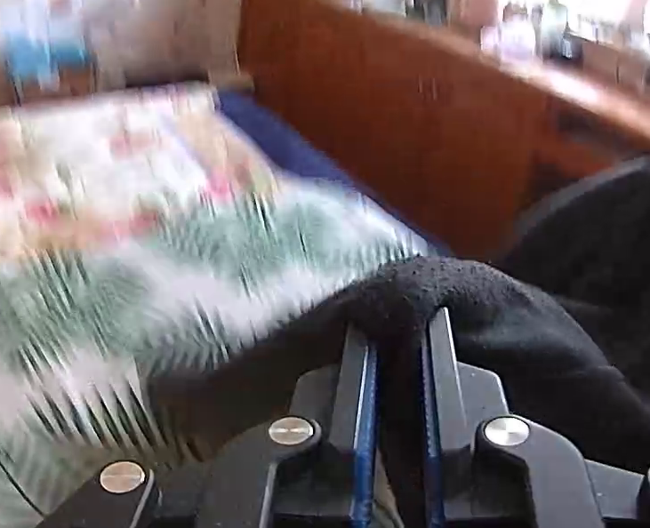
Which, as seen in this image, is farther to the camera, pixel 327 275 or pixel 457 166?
pixel 457 166

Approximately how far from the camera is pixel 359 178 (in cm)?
193.4

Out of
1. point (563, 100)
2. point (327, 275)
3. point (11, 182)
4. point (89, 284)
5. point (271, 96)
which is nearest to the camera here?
point (89, 284)

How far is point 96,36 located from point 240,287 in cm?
183.8

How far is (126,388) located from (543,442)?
34.9 centimetres

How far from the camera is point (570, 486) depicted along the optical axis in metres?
0.064

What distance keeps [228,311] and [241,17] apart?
6.758 feet

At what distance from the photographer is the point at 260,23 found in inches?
82.56

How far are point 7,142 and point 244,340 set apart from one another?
1069mm

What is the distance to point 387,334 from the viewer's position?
0.369ft

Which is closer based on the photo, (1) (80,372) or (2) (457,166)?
(1) (80,372)

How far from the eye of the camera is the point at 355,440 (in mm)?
82

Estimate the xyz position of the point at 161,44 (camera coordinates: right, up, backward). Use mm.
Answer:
(-688, 861, -2051)

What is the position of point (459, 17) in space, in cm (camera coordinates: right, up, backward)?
(43.4, 81.6, -166.3)

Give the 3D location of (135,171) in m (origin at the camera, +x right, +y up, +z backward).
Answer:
(-0.417, 0.191, -1.147)

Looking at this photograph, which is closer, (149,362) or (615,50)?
(149,362)

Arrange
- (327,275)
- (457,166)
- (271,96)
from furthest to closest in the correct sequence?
(271,96)
(457,166)
(327,275)

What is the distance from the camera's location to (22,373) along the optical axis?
35.9 centimetres

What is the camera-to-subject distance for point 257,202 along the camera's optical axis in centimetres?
59.1

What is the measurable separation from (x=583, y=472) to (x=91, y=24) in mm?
2199

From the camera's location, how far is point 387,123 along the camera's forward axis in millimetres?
1745

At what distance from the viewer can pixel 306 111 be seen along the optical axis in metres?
2.037

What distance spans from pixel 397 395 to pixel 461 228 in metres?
1.613
